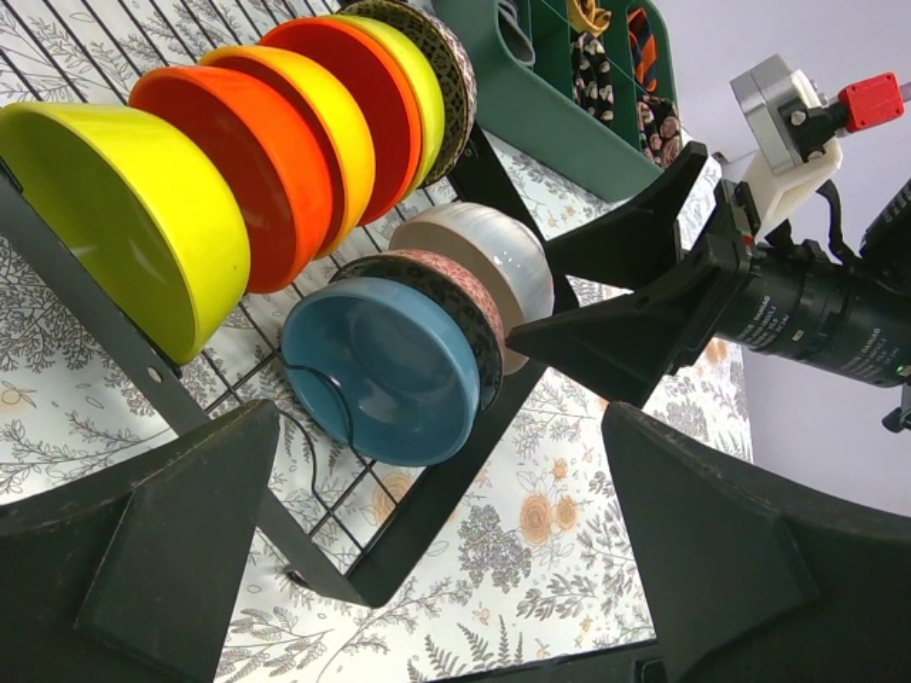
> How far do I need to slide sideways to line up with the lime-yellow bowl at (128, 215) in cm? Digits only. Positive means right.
-13.3
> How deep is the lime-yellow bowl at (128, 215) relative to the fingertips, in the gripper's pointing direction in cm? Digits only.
11.0
